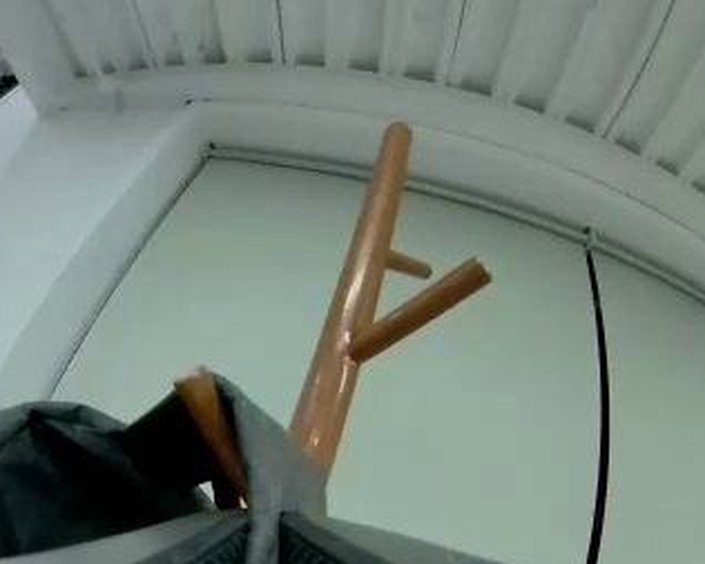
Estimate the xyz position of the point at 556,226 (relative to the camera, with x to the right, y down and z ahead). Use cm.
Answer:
(86.7, -25.4, 140.4)

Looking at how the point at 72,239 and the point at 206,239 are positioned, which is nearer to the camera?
the point at 72,239

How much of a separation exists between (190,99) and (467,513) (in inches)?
76.64

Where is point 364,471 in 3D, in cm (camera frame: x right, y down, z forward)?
(4.9, 48.1, 78.4)

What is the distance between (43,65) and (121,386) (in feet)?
6.638

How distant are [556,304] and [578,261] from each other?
0.950 feet

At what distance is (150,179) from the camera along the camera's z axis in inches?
46.27

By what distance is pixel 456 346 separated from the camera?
1.033 m

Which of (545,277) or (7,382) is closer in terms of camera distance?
(7,382)

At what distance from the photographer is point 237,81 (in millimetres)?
1380

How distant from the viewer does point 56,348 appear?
2.656 feet

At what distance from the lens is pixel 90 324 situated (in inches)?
37.14

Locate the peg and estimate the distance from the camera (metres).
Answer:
[210, 435], 0.120 metres

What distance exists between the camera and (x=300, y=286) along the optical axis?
110.6 centimetres

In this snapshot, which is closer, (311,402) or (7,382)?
(311,402)

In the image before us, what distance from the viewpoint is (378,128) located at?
1.358 metres

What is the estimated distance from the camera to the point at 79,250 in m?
0.880

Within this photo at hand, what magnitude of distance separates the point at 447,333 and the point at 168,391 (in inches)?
34.30
